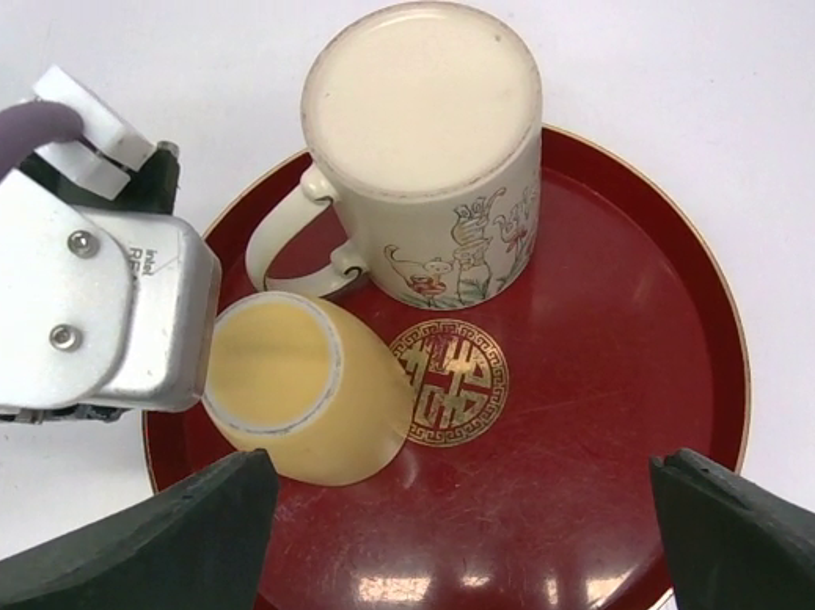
The distance from the gripper fingertips to the red tray at pixel [464, 571] is what? I need it in centimeters.
Answer: 19.5 cm.
